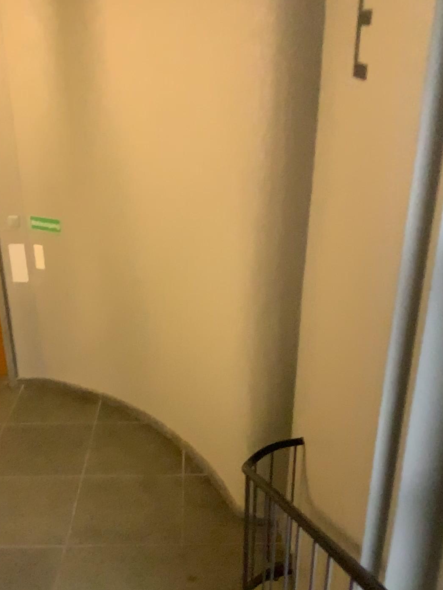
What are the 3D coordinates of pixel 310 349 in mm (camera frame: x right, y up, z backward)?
(433, -268, -3285)

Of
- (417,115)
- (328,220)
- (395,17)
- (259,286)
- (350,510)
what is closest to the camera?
(417,115)

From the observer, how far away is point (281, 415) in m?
3.90

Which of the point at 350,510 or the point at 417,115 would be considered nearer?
the point at 417,115

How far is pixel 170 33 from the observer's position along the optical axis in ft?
12.9

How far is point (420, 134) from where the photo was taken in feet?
6.07

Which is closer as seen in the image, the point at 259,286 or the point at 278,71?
the point at 278,71

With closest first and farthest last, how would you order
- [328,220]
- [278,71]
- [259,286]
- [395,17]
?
1. [395,17]
2. [328,220]
3. [278,71]
4. [259,286]

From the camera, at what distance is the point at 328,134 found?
9.42 feet

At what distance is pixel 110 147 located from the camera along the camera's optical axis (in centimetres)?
467

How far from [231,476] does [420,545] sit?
6.79 ft

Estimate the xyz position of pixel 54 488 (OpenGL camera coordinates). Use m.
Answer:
(-1.16, -1.34, -4.51)

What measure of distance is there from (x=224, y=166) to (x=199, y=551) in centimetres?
230

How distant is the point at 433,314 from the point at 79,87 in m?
3.45

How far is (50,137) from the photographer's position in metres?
4.95

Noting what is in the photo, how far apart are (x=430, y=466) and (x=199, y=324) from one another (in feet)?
7.62

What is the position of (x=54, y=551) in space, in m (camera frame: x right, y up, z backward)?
(-1.02, -1.57, -3.98)

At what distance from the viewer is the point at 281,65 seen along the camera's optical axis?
3226mm

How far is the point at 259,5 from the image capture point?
124 inches

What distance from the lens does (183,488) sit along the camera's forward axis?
457 cm

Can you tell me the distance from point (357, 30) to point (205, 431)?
9.69ft

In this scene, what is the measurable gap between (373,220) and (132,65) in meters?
2.57

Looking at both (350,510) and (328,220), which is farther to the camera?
(328,220)
